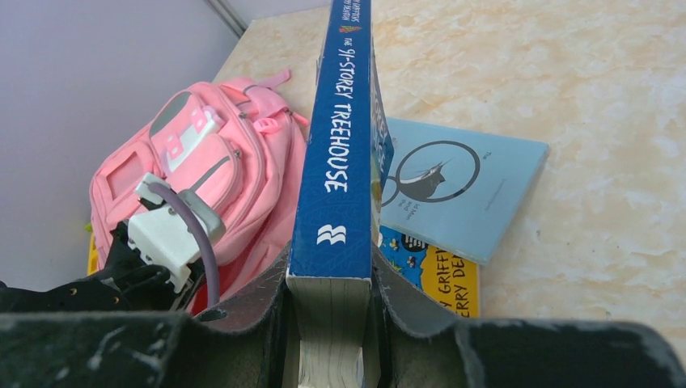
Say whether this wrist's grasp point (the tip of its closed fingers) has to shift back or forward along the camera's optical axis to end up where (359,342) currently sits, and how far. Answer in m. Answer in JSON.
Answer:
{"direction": "back", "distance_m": 0.040}

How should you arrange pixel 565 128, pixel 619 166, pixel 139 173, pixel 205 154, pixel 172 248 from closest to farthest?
pixel 172 248 < pixel 619 166 < pixel 565 128 < pixel 205 154 < pixel 139 173

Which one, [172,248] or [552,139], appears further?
[552,139]

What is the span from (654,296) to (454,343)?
33.2 cm

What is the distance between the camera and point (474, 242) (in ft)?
1.05

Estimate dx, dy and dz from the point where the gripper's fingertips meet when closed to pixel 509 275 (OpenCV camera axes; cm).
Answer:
(15.9, 5.3, 17.6)

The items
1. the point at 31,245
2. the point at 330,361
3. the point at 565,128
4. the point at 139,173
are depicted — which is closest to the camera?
the point at 330,361

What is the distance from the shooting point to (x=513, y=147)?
0.36m

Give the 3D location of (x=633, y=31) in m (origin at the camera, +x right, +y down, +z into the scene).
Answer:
(0.318, -0.181, 0.380)

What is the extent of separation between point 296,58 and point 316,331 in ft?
2.17

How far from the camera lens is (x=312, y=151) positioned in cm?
12.0

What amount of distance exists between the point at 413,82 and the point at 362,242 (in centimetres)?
45.2

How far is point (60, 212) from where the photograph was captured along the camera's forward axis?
0.68 meters

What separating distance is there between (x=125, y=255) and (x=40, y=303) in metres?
0.10

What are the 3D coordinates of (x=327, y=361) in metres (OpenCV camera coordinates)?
(-0.005, 0.055, 0.116)

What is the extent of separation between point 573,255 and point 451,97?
24.3 centimetres

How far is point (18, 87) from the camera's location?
23.65 inches

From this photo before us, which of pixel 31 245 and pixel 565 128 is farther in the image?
pixel 31 245

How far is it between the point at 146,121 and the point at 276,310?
0.84 meters

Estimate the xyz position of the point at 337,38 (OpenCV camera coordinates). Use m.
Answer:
(-0.003, -0.079, 0.174)

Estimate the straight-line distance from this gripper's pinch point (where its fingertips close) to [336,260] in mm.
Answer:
55

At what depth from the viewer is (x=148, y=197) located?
0.817ft

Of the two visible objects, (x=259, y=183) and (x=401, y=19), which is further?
(x=401, y=19)

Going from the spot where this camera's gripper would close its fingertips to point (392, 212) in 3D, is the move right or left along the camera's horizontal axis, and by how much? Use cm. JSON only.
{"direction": "right", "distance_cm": 5.6}

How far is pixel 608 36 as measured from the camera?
0.39 meters

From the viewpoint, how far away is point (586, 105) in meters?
0.37

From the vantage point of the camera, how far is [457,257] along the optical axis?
0.33 m
